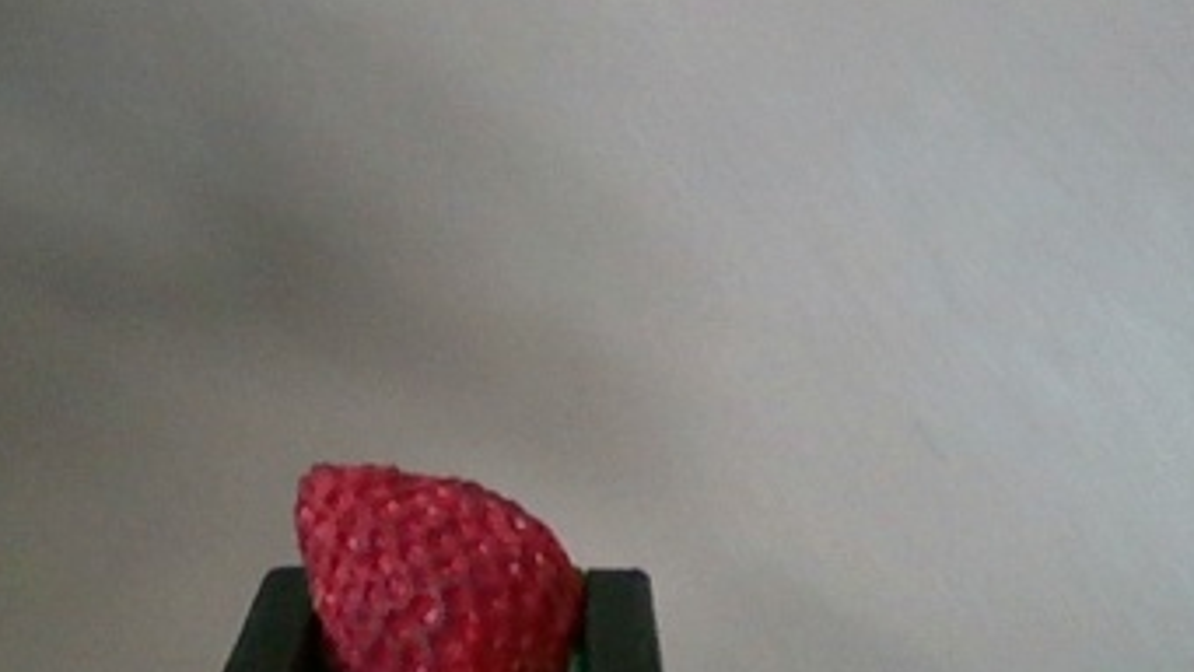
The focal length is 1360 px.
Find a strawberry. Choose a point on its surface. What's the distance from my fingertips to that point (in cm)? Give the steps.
Where the fingertips would meet: pixel (458, 645), depth ≈ 16.4 cm
Strawberry: pixel (439, 624), depth ≈ 13.4 cm
Ahead = object depth - fingertip depth = 13.4 - 16.4 = -3.0 cm
Right of the fingertips ≈ 0.0 cm
Down from the fingertips ≈ -1.3 cm
Distance = √(ahead² + right² + down²) = √((-3.0)² + 0.0² + (-1.3)²) = 3.3 cm
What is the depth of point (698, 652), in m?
0.248
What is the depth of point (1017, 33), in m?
0.246
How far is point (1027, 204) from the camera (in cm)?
24.5
